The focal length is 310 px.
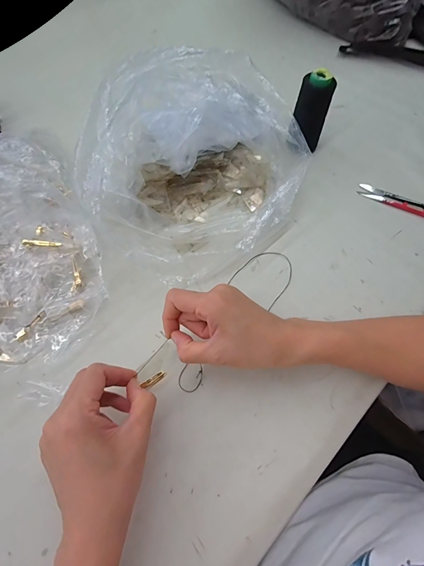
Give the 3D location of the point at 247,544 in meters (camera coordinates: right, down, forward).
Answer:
(0.030, 0.225, 0.266)

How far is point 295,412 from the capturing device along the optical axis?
1.051 ft

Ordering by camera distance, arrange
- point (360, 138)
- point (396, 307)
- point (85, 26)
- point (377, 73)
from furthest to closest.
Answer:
point (85, 26)
point (377, 73)
point (360, 138)
point (396, 307)

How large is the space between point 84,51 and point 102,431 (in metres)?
0.875

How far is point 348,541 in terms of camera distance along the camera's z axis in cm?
30.4

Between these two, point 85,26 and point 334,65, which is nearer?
point 334,65

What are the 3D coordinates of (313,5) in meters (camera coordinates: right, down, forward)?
(0.219, -0.600, 0.668)

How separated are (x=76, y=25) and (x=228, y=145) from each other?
1.980 feet

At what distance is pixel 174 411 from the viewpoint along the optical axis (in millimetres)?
320

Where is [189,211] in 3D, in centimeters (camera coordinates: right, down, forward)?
(-3.4, -10.5, 45.3)

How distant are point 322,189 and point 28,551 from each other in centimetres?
53.8

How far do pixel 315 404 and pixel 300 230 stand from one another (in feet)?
0.762

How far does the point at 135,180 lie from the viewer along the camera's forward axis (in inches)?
17.27

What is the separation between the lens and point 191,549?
26.6 centimetres

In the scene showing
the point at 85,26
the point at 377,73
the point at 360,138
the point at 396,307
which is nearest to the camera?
the point at 396,307

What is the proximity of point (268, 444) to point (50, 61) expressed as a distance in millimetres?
900

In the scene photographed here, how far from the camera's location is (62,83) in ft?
2.437

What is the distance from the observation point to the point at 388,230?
439 mm

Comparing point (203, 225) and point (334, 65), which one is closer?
point (203, 225)

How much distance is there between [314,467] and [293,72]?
759 millimetres

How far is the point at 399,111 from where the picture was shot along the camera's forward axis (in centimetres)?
57.6

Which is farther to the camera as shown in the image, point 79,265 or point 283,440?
point 79,265

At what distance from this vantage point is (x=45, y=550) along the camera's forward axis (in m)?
0.267
